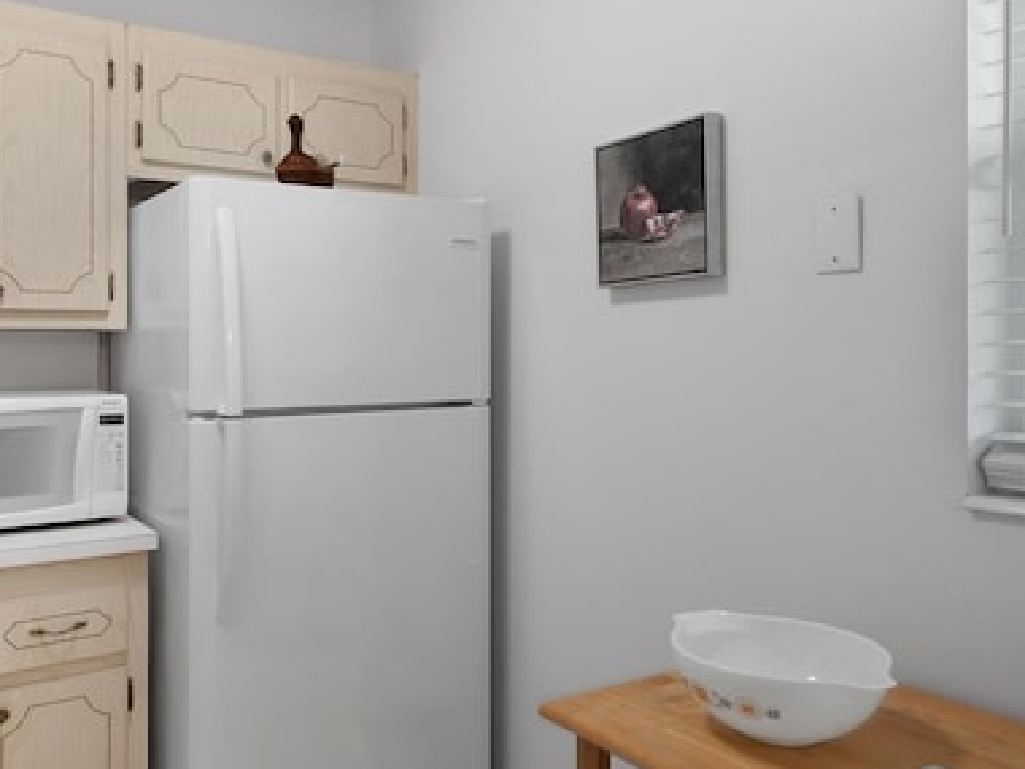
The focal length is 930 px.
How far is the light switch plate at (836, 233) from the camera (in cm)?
158.0
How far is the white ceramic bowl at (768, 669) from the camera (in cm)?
125.9
